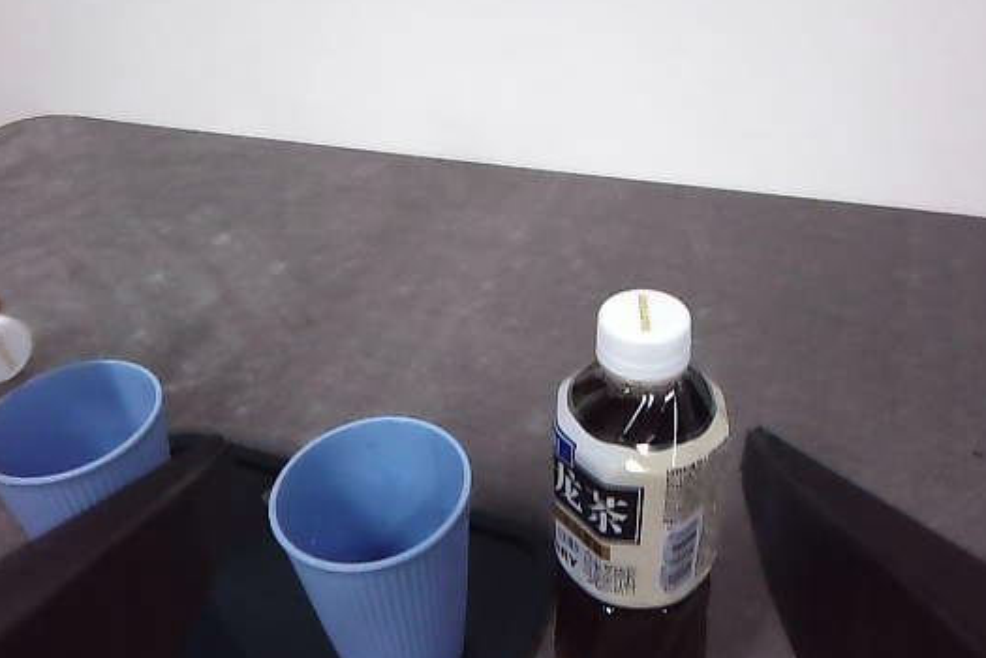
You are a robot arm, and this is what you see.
How long is a straight line from the fingertips to the tray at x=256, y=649?

From the end effector fingertips to the tray it is 0.344 meters.

The bottle at x=641, y=418 is to the right of the end effector, true? True or false?

True.

Along the approach axis, how far is the bottle at x=641, y=418 ahead of the jaws?

Along the gripper's pointing direction, the bottle at x=641, y=418 lies ahead of the fingertips by 0.136 meters.

